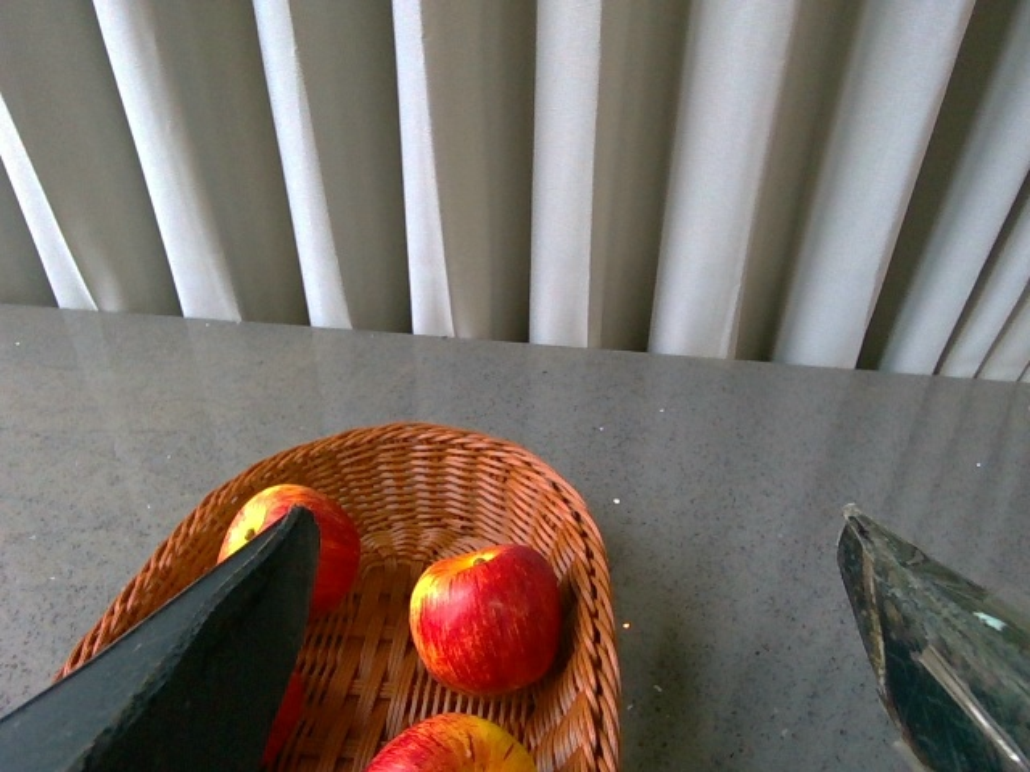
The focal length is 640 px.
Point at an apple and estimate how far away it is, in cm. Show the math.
Location: (485, 611)
Edges: (414, 641), (558, 605)
Apparent size = √((558 - 414)² + (641 - 605)²) = 148 px
Real size ≈ 6.9 cm
Distance from the camera = focal length · real size / apparent size = 640 · 6.9 / 148 = 29.8 cm
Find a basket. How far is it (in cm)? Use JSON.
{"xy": [430, 491], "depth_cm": 43.5}
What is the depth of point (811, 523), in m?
0.464
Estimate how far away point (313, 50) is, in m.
0.554
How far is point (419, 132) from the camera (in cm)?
56.9
